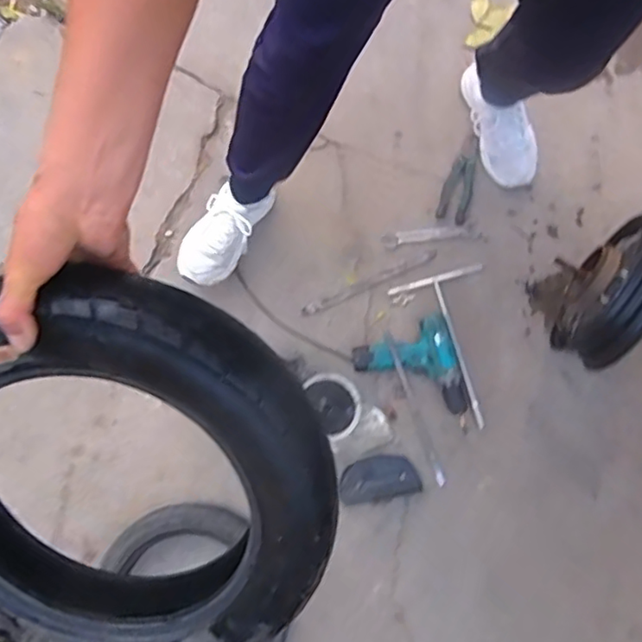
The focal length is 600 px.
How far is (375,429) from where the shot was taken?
1.12 metres

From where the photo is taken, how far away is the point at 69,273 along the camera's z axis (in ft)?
1.37

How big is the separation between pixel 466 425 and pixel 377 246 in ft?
1.24

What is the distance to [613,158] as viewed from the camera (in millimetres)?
1167

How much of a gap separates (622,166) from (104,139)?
1.09 m

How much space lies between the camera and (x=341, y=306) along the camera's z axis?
1153 millimetres

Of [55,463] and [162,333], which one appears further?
[55,463]

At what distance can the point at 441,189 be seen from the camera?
1.17m

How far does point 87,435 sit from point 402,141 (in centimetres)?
84.3

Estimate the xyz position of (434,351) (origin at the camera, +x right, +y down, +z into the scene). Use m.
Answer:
(0.208, 0.054, 1.102)

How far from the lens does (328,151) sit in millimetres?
1194

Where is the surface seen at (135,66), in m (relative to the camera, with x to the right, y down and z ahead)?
(-0.115, -0.158, 0.362)

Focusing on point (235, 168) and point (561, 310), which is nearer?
point (235, 168)

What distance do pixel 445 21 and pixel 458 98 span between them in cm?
17.2

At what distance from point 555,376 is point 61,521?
94.1cm

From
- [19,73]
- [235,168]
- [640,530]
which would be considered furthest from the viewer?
[19,73]

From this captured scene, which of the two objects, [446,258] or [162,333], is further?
[446,258]

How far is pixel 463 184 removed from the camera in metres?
1.17

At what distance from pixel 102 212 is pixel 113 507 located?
0.87m

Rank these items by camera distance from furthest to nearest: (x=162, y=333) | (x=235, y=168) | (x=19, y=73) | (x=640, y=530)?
(x=19, y=73) > (x=640, y=530) > (x=235, y=168) > (x=162, y=333)

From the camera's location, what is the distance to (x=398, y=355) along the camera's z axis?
1097mm

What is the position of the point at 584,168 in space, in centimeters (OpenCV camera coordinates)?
(51.7, -30.2, 117.0)

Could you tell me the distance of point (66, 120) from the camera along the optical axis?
0.36 meters
